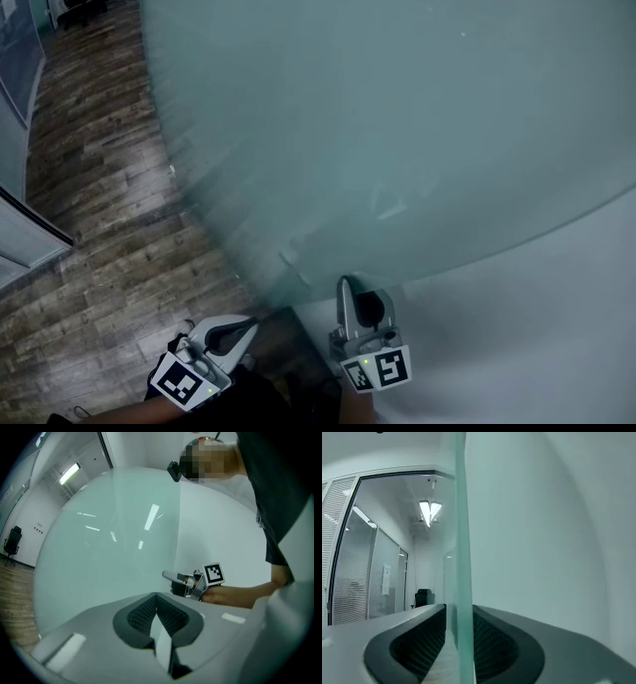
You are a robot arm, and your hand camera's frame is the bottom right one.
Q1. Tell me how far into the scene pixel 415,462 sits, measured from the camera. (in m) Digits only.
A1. 0.92

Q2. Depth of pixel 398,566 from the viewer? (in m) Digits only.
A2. 2.89

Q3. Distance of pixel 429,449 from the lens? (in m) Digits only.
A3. 0.97

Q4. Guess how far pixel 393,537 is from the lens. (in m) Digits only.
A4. 2.46

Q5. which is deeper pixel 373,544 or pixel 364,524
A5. pixel 373,544

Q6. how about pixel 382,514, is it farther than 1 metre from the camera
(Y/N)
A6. Y

